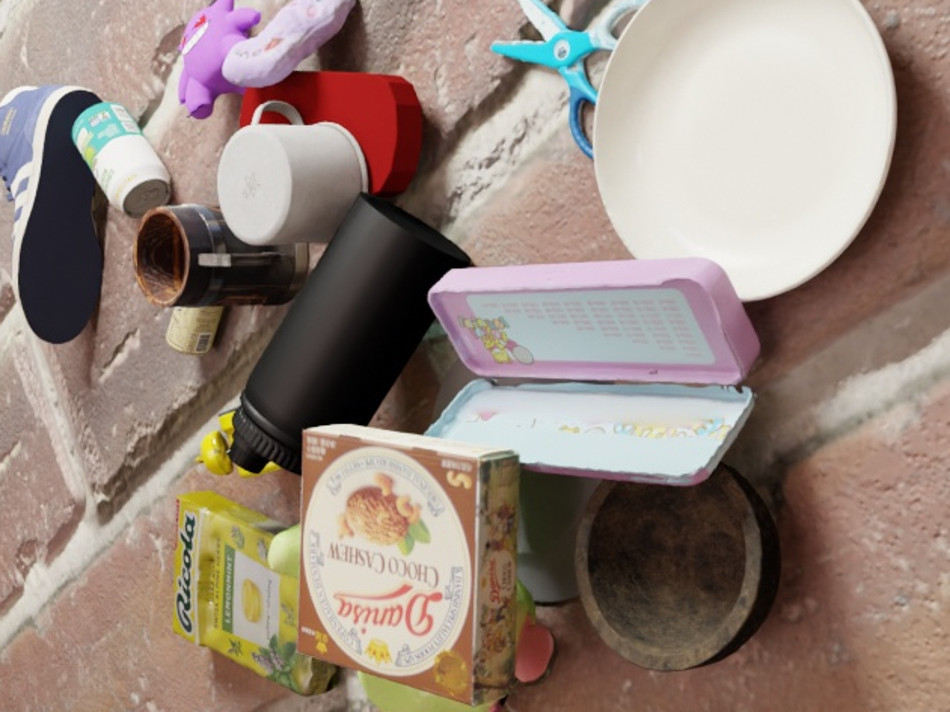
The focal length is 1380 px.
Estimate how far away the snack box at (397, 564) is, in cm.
82.9
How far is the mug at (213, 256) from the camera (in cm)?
103.0
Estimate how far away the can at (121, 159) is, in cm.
118.7
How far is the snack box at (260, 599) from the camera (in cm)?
109.3
